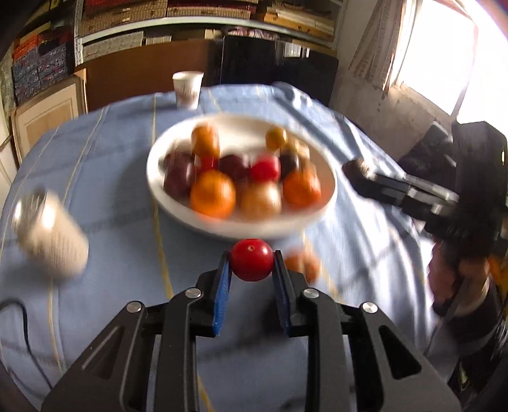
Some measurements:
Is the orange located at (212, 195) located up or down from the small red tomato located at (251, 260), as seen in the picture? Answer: up
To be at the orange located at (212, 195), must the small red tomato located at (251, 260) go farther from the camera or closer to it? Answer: farther
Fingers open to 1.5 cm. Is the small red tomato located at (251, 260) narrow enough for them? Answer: no
